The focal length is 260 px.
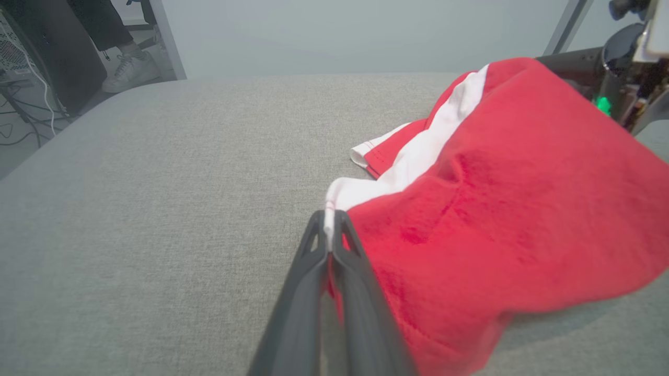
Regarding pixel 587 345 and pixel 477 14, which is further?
pixel 477 14

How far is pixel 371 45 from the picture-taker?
61.9 centimetres

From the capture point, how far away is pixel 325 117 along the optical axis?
0.904 feet

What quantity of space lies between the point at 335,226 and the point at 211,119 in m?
0.241

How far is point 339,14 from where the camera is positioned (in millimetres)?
569

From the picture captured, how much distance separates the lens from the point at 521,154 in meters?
0.134

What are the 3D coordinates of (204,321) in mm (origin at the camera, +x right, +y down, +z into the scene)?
(-68, 73, 134)

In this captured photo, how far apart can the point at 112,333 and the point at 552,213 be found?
23.0 centimetres

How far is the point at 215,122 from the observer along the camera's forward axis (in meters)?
0.272

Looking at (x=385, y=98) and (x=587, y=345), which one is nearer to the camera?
(x=587, y=345)

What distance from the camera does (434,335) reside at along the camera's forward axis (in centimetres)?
9.8

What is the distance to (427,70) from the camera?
26.36 inches

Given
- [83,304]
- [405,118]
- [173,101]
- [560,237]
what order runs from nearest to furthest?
[560,237]
[83,304]
[405,118]
[173,101]

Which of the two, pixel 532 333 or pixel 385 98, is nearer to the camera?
pixel 532 333

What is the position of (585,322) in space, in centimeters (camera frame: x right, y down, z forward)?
(13.9, 7.7, 13.5)

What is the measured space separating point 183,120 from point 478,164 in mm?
286

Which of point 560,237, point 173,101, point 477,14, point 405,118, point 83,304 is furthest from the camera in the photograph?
point 477,14

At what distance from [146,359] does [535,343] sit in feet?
0.647

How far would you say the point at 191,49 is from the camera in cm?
59.2

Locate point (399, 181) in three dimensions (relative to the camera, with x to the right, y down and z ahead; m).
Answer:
(0.039, -0.001, 0.153)

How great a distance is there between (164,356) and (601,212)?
22.8 centimetres

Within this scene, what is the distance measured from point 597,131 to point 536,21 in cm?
67.8

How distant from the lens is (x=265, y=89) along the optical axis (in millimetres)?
340
